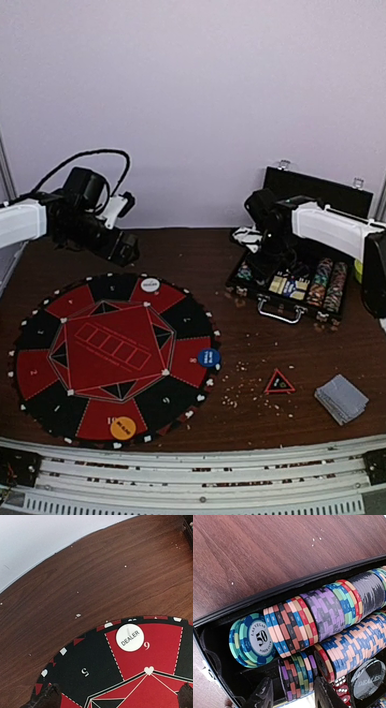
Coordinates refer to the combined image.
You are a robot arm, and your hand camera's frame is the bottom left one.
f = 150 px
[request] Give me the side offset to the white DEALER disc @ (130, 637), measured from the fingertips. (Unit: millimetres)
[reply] The lateral move that lines the hand up with the white DEALER disc @ (130, 637) is 18 millimetres right.
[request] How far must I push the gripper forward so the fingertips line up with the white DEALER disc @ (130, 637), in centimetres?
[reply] Along the tool axis, the white DEALER disc @ (130, 637) sits beyond the tool tip by 15.1 centimetres.
